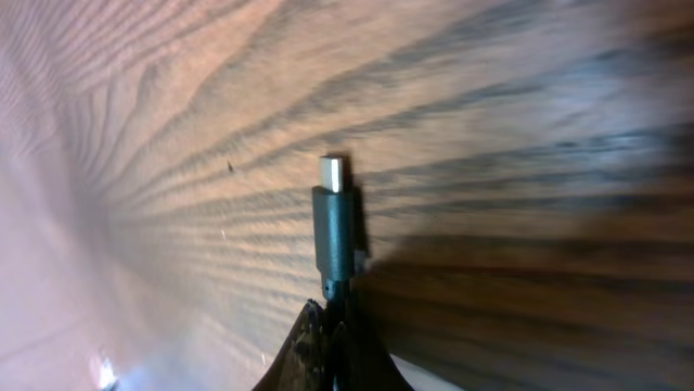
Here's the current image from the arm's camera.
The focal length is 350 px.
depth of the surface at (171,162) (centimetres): 14.3
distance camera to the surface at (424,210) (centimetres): 7.2
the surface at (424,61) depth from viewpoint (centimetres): 6.2
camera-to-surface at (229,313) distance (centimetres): 15.8
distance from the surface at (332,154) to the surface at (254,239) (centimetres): 5.3
